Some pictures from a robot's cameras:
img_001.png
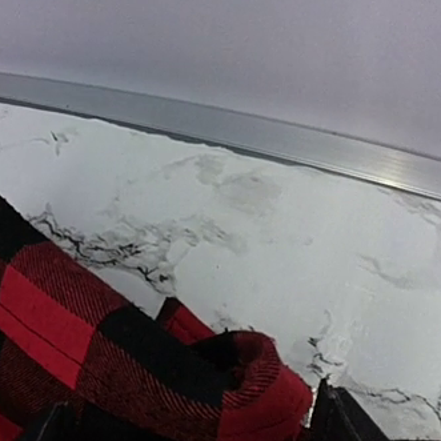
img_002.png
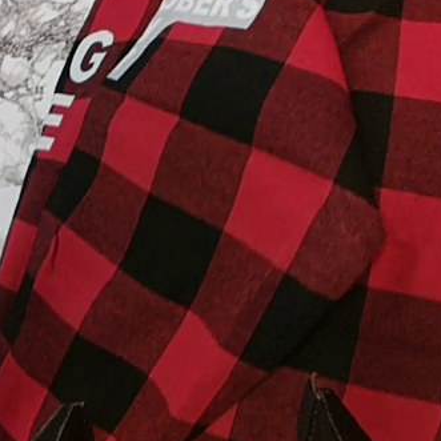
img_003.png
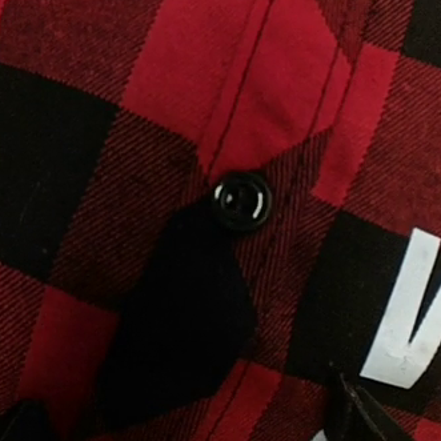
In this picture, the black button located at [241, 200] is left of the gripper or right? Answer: right
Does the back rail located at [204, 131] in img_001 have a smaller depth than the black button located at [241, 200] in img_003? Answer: no
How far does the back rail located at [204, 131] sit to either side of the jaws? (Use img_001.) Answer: right: 13 millimeters
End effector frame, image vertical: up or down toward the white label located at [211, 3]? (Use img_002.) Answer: up
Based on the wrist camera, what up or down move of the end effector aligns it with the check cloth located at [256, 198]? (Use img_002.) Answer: up: 10 millimeters
